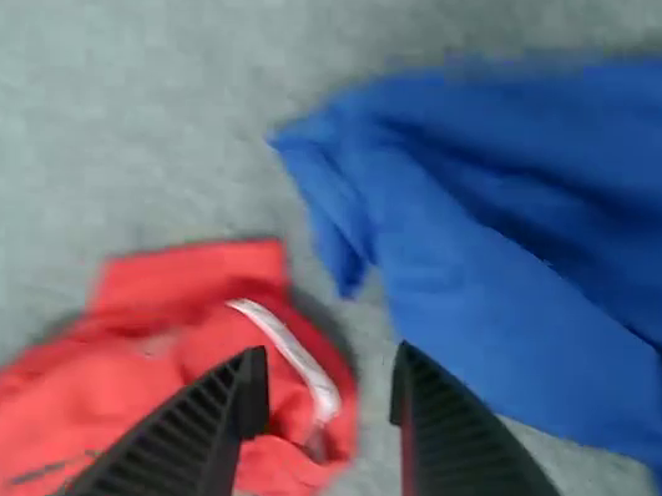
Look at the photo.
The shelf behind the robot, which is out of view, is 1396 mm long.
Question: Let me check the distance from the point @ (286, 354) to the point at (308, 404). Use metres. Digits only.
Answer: 0.02

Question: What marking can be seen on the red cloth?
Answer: It has a white stripe running along part of it.

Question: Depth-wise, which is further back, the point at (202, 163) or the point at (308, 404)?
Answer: point at (202, 163)

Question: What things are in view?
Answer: A red cloth, a blue cloth, a grey surface and two dark gripper fingers.

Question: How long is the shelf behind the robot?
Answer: The shelf behind the robot is 1396 mm long.

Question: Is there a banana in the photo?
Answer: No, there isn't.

